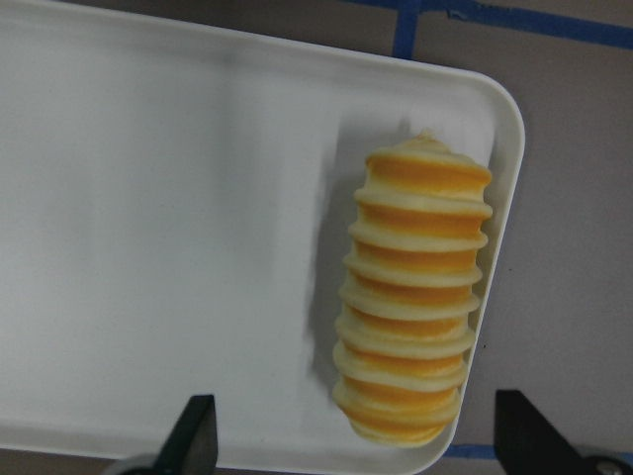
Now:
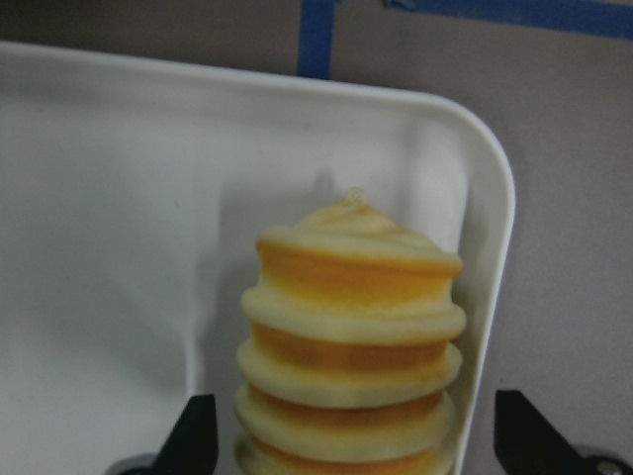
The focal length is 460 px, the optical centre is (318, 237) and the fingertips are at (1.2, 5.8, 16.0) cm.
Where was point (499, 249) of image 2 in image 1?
[513, 175]
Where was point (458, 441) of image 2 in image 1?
[479, 305]
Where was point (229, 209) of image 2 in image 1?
[343, 142]
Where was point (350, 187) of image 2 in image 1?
[423, 127]
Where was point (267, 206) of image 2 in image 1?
[366, 140]
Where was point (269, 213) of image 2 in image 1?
[367, 145]
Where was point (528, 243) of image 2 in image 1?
[531, 174]
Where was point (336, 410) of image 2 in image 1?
[417, 253]
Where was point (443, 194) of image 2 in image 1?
[478, 138]
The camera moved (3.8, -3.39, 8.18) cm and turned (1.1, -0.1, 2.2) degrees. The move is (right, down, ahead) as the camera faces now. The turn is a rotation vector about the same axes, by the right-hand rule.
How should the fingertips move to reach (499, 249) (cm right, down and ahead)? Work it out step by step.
In image 1: (513, 175)
Lens distortion: small
With the camera's turn undone = (513, 175) rotated by (-1.1, 0.1, -2.2) degrees = (511, 176)
Shift in y = 176 - 249 = -73 px
Pixels from centre = 176 - 237 = -61 px
Depth = (focal length * move down - pixels from centre * move ahead) / shift = (460 * (-3.39) - (-61) * 8.18) / (-73) = (-1559.4 - (-498.98)) / (-73) = -1060.42 / (-73) = 14.5 cm
Right of the camera = (x - centre x) * depth / focal length = (499 - 318) * 14.5 / 460 = 5.7 cm
Down from the camera = (y - centre y) * depth / focal length = (249 - 237) * 14.5 / 460 = 0.4 cm
From the fingertips = (right, down, depth) - fingertips = (5.7, 0.4, 14.5) - (1.2, 5.8, 16.0) = (4.5, -5.4, -1.5) cm
Between the fingers? no
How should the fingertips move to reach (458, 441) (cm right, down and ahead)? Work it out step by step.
In image 1: (479, 305)
Lens distortion: small
With the camera's turn undone = (479, 305) rotated by (-1.1, 0.1, -2.2) degrees = (483, 308)
Shift in y = 308 - 441 = -133 px
Pixels from centre = 308 - 237 = 71 px
Depth = (focal length * move down - pixels from centre * move ahead) / shift = (460 * (-3.39) - 71 * 8.18) / (-133) = (-1559.4 - 580.78) / (-133) = -2140.18 / (-133) = 16.1 cm
Right of the camera = (x - centre x) * depth / focal length = (458 - 318) * 16.1 / 460 = 4.9 cm
Down from the camera = (y - centre y) * depth / focal length = (441 - 237) * 16.1 / 460 = 7.1 cm
From the fingertips = (right, down, depth) - fingertips = (4.9, 7.1, 16.1) - (1.2, 5.8, 16.0) = (3.7, 1.3, 0.1) cm
Between the fingers? maybe
